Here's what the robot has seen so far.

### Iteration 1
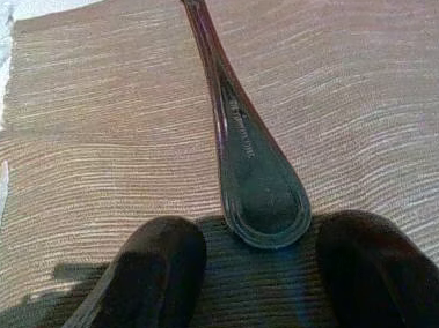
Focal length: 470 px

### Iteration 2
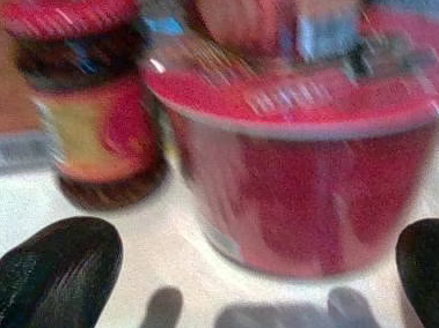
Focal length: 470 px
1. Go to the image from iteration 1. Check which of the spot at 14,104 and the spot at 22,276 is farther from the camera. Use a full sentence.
Comparing the spot at 22,276 and the spot at 14,104, the more distant object is the spot at 14,104.
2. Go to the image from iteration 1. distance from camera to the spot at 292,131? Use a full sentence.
The distance between the lens and the spot at 292,131 is 13.4 centimeters.
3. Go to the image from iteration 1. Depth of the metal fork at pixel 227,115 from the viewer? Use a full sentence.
The camera sees the metal fork at pixel 227,115 at a depth of 14.1 centimeters.
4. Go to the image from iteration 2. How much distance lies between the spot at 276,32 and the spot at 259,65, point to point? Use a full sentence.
distance from the spot at 276,32 to the spot at 259,65 is roughly 1.3 centimeters
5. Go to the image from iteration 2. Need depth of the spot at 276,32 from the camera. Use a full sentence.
As far as I can tell, the spot at 276,32 is 17.3 centimeters from the camera.
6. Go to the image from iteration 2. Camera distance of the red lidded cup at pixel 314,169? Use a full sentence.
Looking through the camera, the red lidded cup at pixel 314,169 is about 15.7 centimeters away.
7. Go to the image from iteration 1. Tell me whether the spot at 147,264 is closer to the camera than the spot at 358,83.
yes
